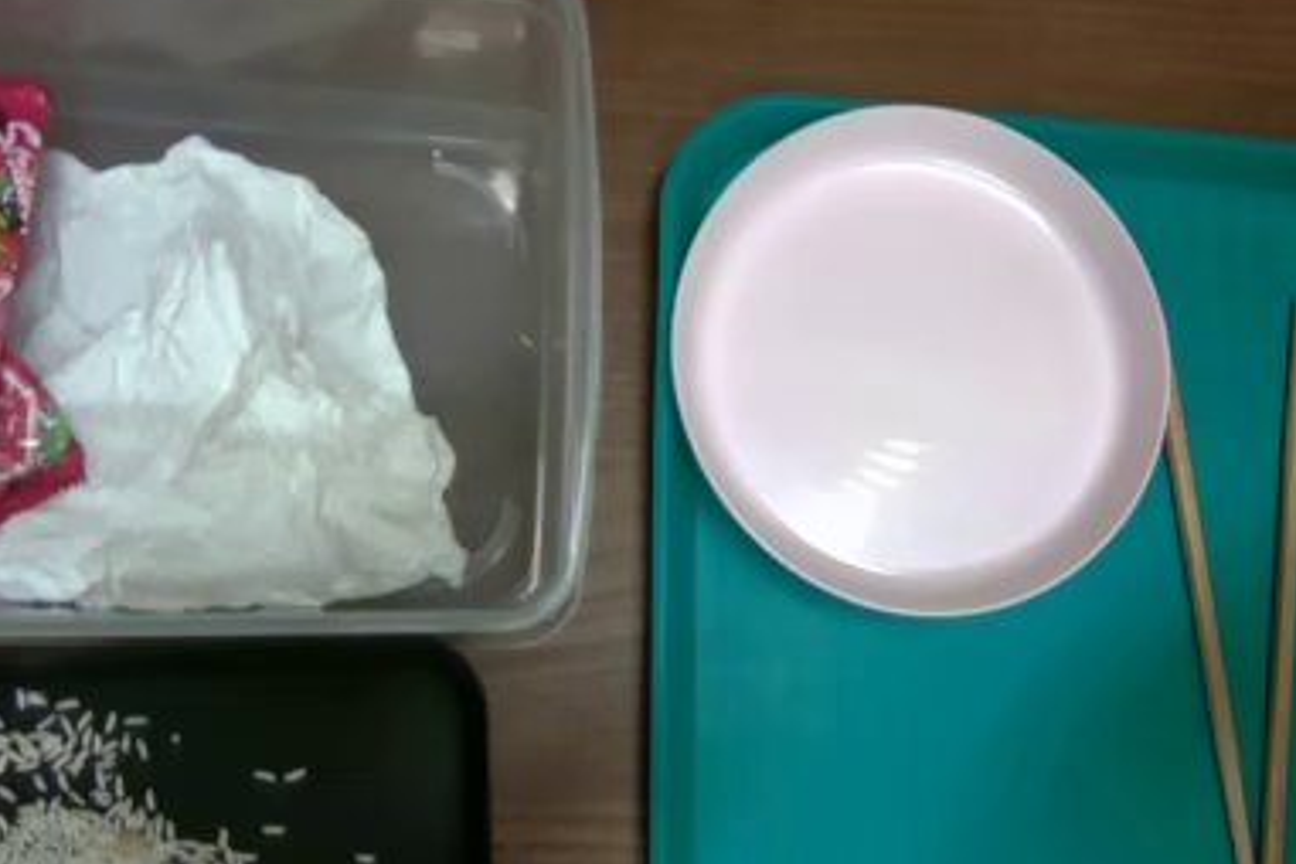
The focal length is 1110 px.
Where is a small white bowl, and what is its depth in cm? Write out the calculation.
Position in the image: (916, 318)
Endpoints: (923, 110), (923, 613)
Size in pixels = 613 - 110 = 503 px
Real size: about 18.4 cm
Distance from the camera = focal length * real size / size in pixels = 1110 * 18.4 / 503 = 40.6 cm
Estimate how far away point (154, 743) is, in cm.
35.7
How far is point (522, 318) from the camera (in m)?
0.391
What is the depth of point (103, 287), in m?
0.345
